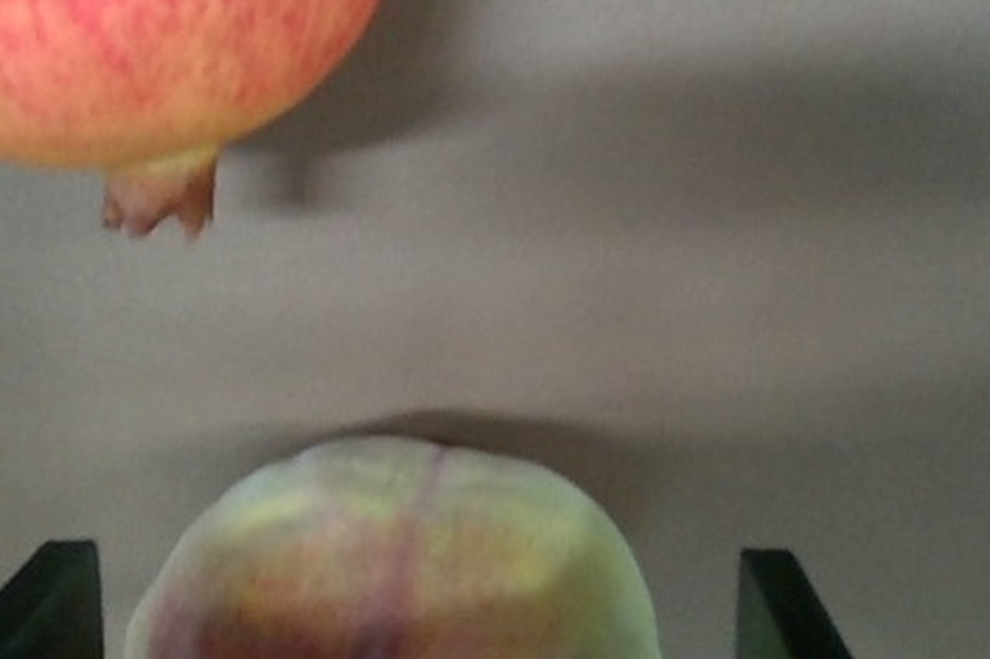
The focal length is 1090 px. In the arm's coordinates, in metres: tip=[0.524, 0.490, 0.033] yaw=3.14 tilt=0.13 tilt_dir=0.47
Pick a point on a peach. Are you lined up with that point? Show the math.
Peach: at (391, 649)
Spot straight below the gripper: (429, 573)
Error right in the image ≈ -0.002 m
Error up in the image ≈ -0.001 m
Image right, in the arm's axes = (cos(yaw), sin(yaw)) = (cos(3.14), sin(3.14)) = (-1.000, 0.002)
Image up, in the arm's axes = (-sin(yaw), cos(yaw)) = (-0.002, -1.000)
Move = error right * image right + error up * image up = -0.002 * (-1.000, 0.002) + (-0.001) * (-0.002, -1.000) = (0.002, 0.001) m
New position = tip + move = (0.524, 0.490) + (0.002, 0.001) = (0.526, 0.491) m
Length of the move = sqrt(0.002^2 + 0.001^2) = 0.002 m
Lined up (within 0.02 m)? 0.002 < 0.02, so yes
